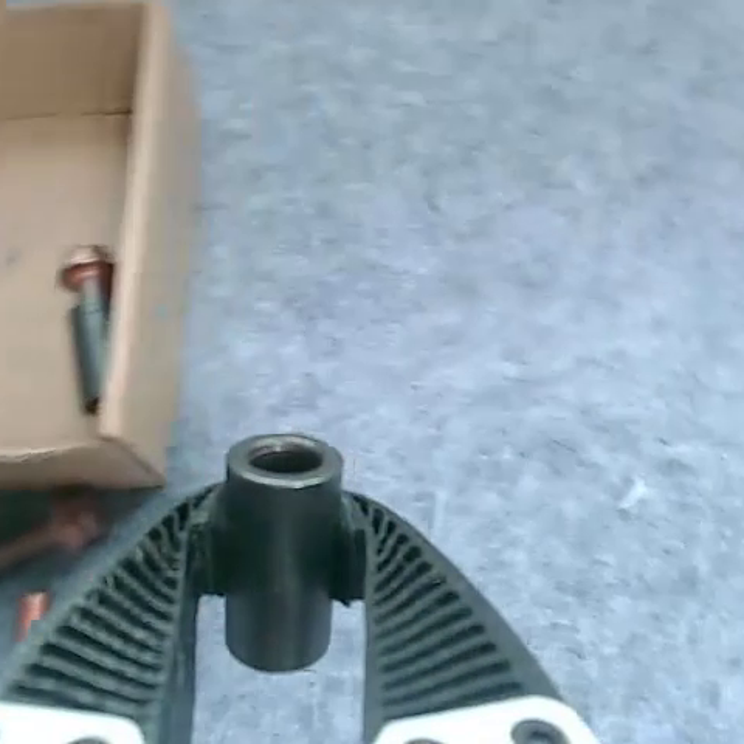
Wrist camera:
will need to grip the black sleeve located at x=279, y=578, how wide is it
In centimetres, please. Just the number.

2.4

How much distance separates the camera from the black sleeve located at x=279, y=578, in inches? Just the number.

4.3

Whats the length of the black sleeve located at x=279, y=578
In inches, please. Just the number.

1.5

